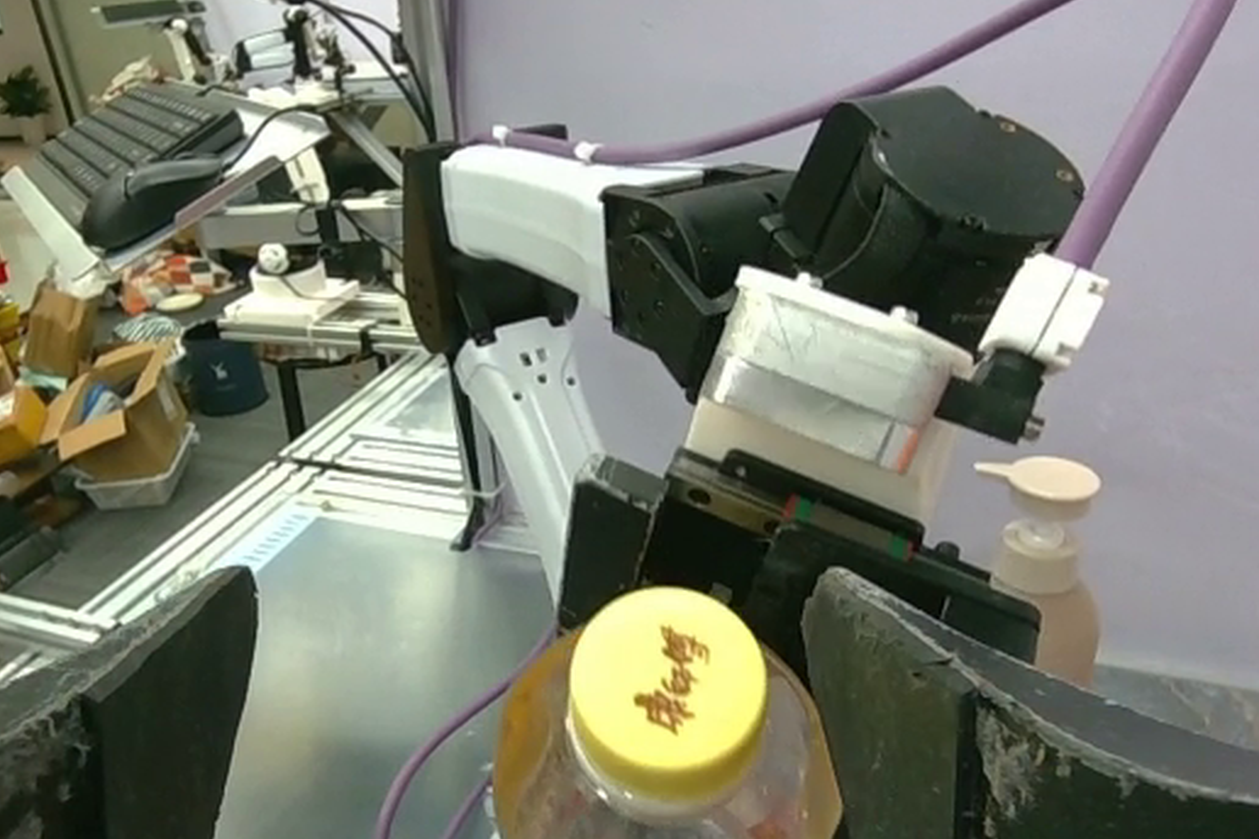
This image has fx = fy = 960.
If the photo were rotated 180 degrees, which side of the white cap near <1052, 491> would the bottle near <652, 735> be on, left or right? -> right
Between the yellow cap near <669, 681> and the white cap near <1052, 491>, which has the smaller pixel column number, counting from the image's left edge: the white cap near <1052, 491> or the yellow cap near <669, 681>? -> the yellow cap
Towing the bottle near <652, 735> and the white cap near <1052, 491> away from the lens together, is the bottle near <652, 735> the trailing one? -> yes
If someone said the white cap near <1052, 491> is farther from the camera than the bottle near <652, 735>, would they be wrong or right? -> right
